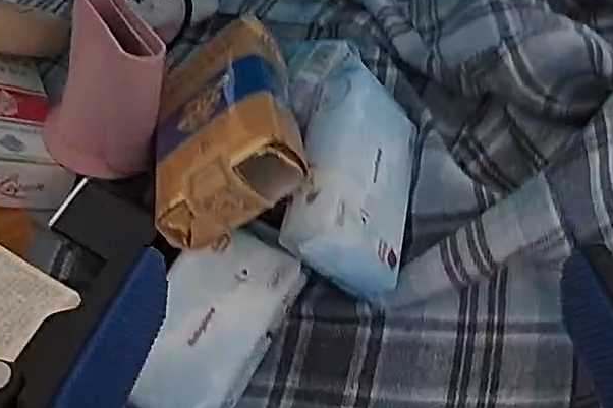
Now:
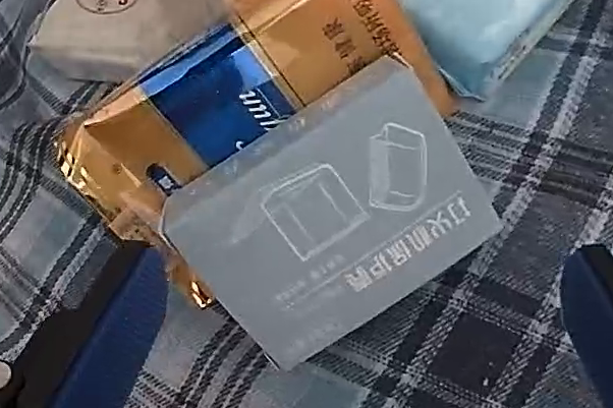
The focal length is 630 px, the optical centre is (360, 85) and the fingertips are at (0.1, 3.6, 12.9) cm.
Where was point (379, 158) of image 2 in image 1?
out of view
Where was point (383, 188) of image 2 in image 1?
out of view
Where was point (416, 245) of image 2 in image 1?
out of view
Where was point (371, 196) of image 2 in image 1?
out of view
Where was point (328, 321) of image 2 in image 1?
out of view
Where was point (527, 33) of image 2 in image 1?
[230, 395]
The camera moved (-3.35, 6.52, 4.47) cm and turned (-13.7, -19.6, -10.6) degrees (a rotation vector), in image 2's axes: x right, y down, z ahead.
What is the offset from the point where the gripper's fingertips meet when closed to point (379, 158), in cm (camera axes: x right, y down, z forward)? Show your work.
Match in image 1: out of view, so can't triangulate
Depth by eye ≈ 12.9 cm
Right of the camera = (x - centre x) * depth / focal length = (379 - 360) * 12.9 / 630 = 0.4 cm
Down from the camera = (y - centre y) * depth / focal length = (158 - 85) * 12.9 / 630 = 1.5 cm
From the fingertips = (right, down, depth) - fingertips = (0.4, 1.5, 12.9) - (0.1, 3.6, 12.9) = (0.3, -2.1, 0.0) cm
Between the fingers? no
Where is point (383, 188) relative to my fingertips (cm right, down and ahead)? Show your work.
Match in image 1: out of view, so can't triangulate
Depth by eye ≈ 13.0 cm
Right of the camera = (x - centre x) * depth / focal length = (383 - 360) * 13.0 / 630 = 0.5 cm
Down from the camera = (y - centre y) * depth / focal length = (188 - 85) * 13.0 / 630 = 2.1 cm
From the fingertips = (right, down, depth) - fingertips = (0.5, 2.1, 13.0) - (0.1, 3.6, 12.9) = (0.4, -1.5, 0.1) cm
Between the fingers? maybe
